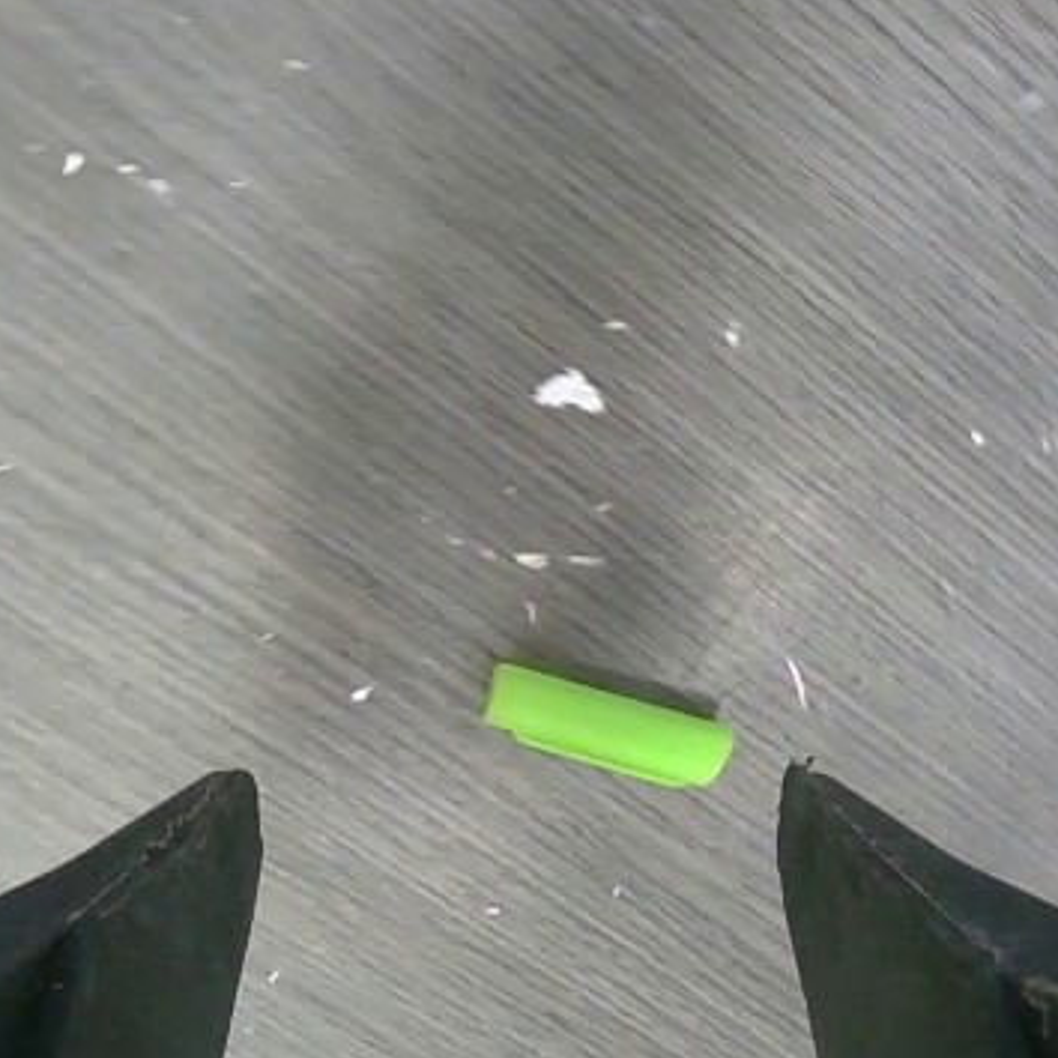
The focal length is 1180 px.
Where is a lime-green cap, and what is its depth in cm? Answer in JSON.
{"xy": [557, 715], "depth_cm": 20.0}
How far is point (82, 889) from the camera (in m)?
0.102
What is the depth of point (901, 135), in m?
0.177
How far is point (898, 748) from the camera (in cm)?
21.2
